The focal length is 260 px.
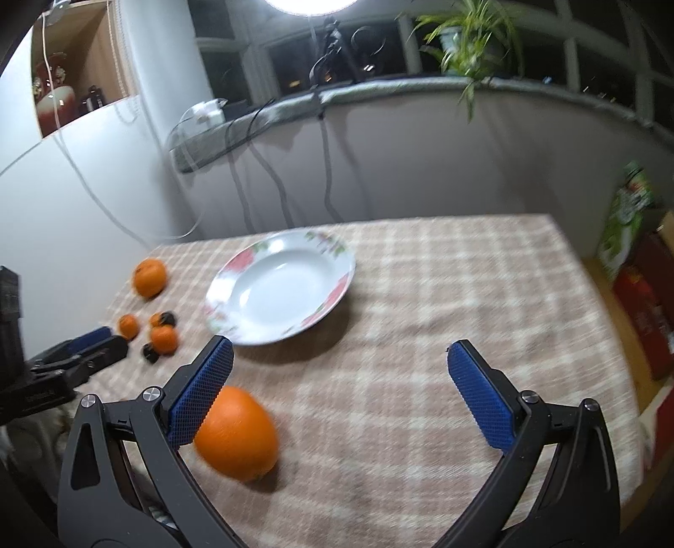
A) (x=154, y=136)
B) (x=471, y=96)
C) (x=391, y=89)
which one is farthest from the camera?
(x=154, y=136)

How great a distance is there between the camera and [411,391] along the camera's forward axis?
0.186 metres

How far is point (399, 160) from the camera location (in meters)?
0.482

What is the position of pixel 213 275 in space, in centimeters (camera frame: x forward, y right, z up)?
(37.3, -19.6, -1.5)

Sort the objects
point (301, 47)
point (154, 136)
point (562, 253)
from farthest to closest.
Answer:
point (301, 47), point (154, 136), point (562, 253)

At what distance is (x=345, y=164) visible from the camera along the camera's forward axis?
510mm

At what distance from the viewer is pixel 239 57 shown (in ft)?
2.806

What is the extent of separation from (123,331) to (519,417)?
17.70 inches

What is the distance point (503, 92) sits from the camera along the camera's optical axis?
0.333m

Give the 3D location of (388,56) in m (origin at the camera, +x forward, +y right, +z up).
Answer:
(0.821, 0.209, 0.889)

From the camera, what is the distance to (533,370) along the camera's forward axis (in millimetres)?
163

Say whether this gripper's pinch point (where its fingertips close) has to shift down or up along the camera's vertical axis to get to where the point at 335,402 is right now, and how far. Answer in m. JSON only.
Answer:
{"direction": "down", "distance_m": 0.076}

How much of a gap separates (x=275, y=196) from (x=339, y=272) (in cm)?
38.3

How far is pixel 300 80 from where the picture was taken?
98.7 centimetres

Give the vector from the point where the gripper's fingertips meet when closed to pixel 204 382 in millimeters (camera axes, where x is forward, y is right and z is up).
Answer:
(-50, -50, -6)

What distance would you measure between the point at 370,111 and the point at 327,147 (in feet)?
0.385

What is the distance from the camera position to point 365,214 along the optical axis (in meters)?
0.582

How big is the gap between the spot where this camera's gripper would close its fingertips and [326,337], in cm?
12.4

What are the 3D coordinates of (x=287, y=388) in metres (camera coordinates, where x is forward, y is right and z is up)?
(0.212, -0.046, -0.110)

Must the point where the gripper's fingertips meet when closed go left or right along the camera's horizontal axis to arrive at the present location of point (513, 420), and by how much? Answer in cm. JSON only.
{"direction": "right", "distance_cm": 5.2}

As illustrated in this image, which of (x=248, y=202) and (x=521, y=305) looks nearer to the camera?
(x=521, y=305)

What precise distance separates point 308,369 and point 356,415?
6.3 cm

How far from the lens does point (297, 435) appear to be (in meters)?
0.175

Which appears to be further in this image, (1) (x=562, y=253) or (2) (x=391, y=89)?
(2) (x=391, y=89)

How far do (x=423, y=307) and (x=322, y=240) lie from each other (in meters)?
0.150

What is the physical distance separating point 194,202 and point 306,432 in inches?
26.41

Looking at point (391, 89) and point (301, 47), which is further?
point (301, 47)
